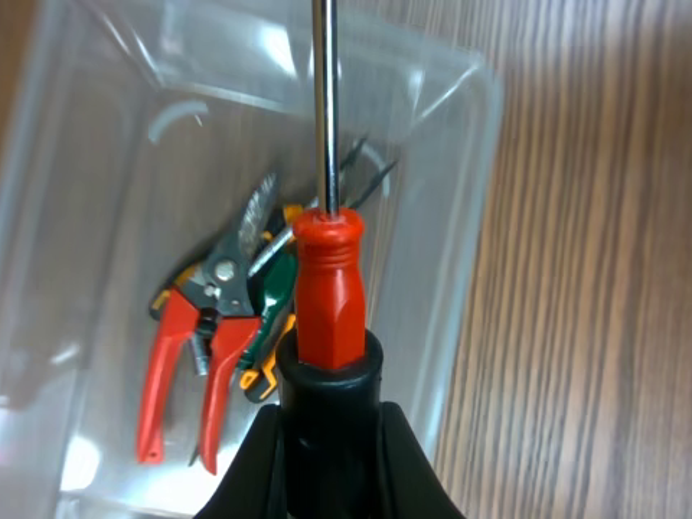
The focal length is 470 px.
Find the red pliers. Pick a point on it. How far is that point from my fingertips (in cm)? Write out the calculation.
Where the fingertips would meet: pixel (329, 426), depth ≈ 9.5 cm
Red pliers: pixel (212, 293), depth ≈ 24.6 cm
Ahead = object depth − fingertip depth = 24.6 − 9.5 = 15.1 cm
Right of the fingertips ≈ -6.3 cm
Down from the fingertips ≈ -1.7 cm
Total distance = √(ahead² + right² + down²) = √(15.1² + (-6.3)² + (-1.7)²) = 16.4 cm
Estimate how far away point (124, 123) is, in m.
0.270
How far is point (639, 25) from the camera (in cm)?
30.6
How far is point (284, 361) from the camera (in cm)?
8.4
